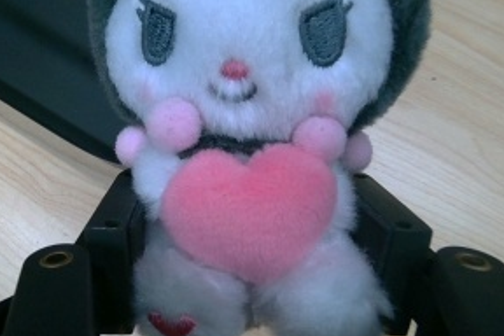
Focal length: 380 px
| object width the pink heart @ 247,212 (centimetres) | 2.5 |
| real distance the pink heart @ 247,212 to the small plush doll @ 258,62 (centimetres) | 2.4 |
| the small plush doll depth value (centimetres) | 6.0 |
